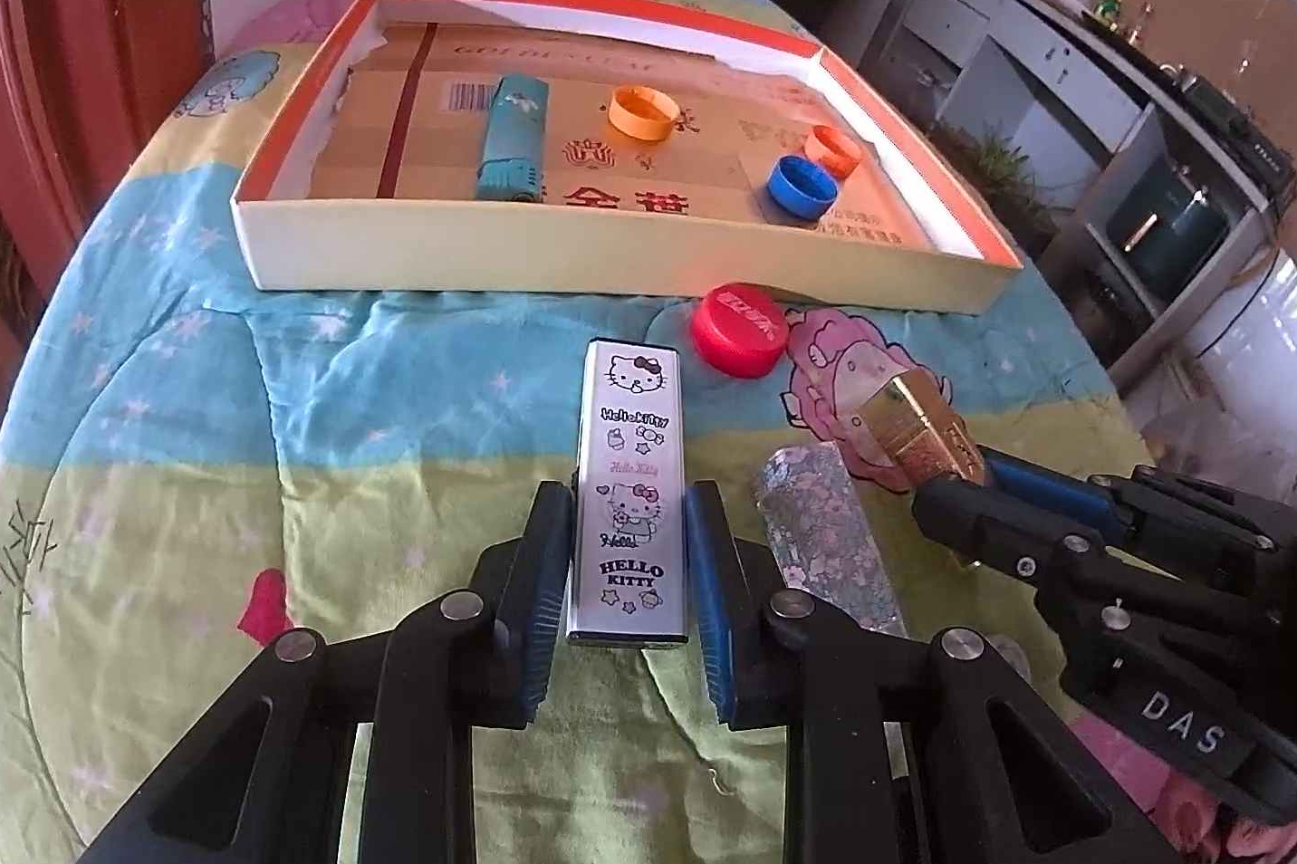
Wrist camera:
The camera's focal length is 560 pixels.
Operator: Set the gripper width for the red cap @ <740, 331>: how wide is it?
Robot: 2.9 centimetres.
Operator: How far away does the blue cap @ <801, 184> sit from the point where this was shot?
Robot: 24.0 centimetres.
